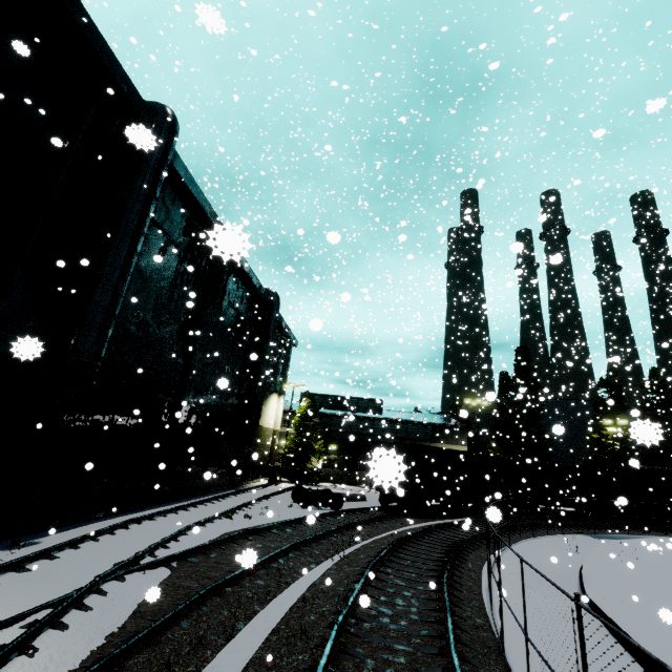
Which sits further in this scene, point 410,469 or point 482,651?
point 410,469

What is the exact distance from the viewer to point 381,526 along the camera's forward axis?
17125mm

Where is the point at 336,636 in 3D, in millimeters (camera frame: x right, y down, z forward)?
(10, 5487, 6129)

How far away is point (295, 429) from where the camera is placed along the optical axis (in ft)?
119

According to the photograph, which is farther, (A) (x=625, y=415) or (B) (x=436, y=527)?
(A) (x=625, y=415)

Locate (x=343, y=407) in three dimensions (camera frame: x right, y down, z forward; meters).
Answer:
(1.02, 9.32, 43.53)

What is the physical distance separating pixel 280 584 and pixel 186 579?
234 centimetres

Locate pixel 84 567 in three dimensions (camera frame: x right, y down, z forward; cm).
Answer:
(-593, 546, 792)

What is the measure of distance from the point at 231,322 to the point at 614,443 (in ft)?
147

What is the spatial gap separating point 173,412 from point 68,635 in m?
13.5

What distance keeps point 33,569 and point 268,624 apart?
5322mm

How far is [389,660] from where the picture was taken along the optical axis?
5.80m

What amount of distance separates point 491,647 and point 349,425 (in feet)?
110

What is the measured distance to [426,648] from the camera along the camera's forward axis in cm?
628

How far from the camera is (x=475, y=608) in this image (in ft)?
28.1

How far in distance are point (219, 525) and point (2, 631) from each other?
9.08 metres

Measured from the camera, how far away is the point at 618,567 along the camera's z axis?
45.4ft

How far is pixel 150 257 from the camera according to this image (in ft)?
52.5

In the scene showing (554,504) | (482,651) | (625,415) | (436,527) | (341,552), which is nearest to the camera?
(482,651)

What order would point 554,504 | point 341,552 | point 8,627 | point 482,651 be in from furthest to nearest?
point 554,504, point 341,552, point 482,651, point 8,627

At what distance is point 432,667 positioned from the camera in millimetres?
5746

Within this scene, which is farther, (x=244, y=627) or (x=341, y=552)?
(x=341, y=552)

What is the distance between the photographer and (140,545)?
9898 mm
